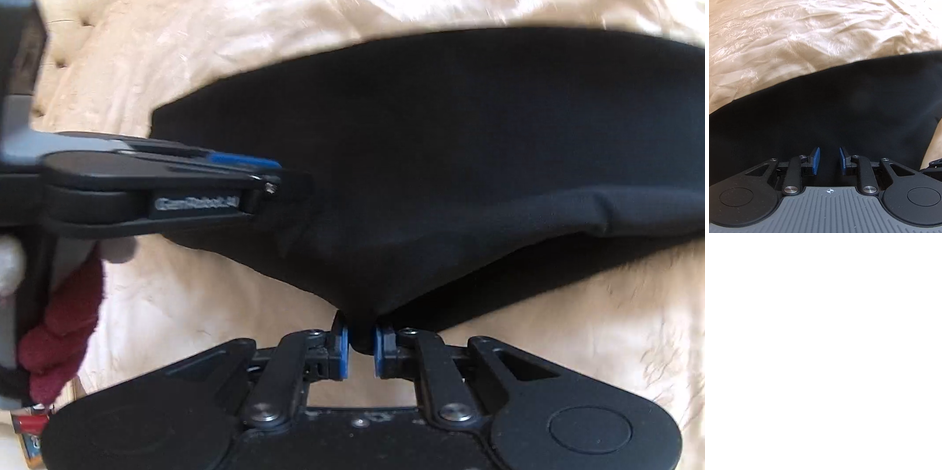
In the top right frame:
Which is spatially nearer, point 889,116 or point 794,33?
point 889,116

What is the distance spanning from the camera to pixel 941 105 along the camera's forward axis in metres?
0.187

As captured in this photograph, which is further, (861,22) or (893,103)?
(861,22)

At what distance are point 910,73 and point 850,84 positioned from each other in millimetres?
127

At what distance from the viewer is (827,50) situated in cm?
19.8

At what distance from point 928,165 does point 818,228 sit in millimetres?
211

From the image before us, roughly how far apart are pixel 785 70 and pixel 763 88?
4.2cm

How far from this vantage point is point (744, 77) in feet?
0.588

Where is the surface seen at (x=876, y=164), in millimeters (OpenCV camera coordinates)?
(39, 37, 91)

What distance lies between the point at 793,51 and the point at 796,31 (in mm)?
58

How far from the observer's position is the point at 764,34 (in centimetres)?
20.9

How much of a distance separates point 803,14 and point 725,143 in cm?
29.5

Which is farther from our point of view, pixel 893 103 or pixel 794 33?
pixel 794 33

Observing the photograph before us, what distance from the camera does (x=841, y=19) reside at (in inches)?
8.93

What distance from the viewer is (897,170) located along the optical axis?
0.076 meters

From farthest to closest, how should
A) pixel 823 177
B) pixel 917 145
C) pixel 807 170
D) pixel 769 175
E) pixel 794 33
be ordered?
pixel 794 33 → pixel 917 145 → pixel 823 177 → pixel 807 170 → pixel 769 175

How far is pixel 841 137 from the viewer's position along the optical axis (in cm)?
16.5

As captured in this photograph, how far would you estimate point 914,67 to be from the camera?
20.4 centimetres

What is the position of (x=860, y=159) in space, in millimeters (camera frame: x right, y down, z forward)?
(26, 33, 94)

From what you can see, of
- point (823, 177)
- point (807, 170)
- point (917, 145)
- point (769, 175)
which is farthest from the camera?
point (917, 145)

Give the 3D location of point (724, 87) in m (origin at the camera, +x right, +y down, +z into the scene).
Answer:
(-0.172, -0.050, 0.172)

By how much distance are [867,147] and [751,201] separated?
148mm

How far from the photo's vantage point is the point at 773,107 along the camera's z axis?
6.63 inches
